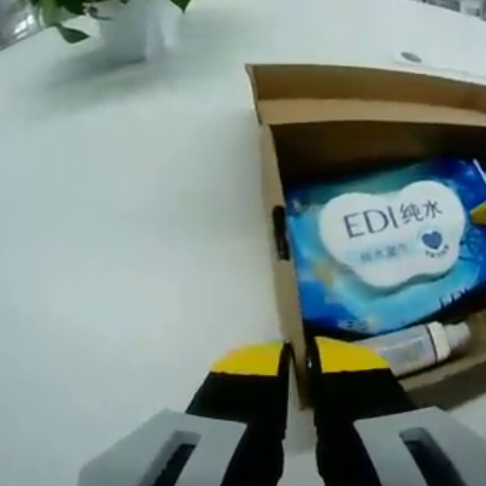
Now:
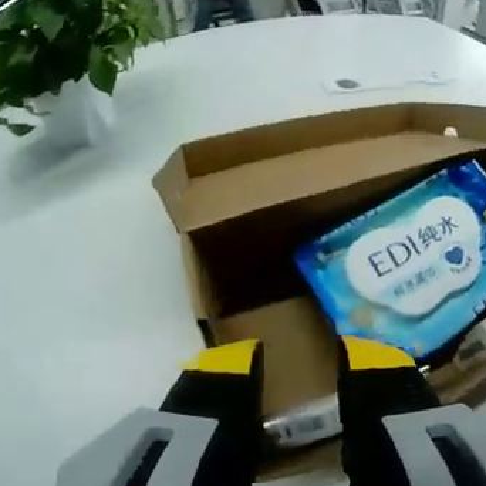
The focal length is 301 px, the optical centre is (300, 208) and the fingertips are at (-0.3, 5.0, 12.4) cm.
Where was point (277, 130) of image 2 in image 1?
[351, 74]
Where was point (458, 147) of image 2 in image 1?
out of view
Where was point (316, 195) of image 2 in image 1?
[389, 123]
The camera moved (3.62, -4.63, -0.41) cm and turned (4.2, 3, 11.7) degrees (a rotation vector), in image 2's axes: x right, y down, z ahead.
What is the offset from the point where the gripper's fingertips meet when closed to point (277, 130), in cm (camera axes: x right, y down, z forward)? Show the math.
In image 1: (351, 74)
Lens distortion: too large to triangulate
Depth by eye ≈ 33.1 cm
Right of the camera ≈ -2.6 cm
Down from the camera ≈ -8.8 cm
Offset = (right, down, depth) − fingertips = (-2.6, -8.8, 33.1) − (-0.3, 5.0, 12.4) = (-2.3, -13.8, 20.7) cm
Between the fingers? no
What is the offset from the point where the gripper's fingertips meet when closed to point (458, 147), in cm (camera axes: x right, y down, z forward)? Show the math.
In image 1: out of view, so can't triangulate
Depth by eye ≈ 25.6 cm
Right of the camera ≈ 15.0 cm
Down from the camera ≈ -5.9 cm
Offset = (right, down, depth) − fingertips = (15.0, -5.9, 25.6) − (-0.3, 5.0, 12.4) = (15.3, -10.9, 13.2) cm
Between the fingers? no
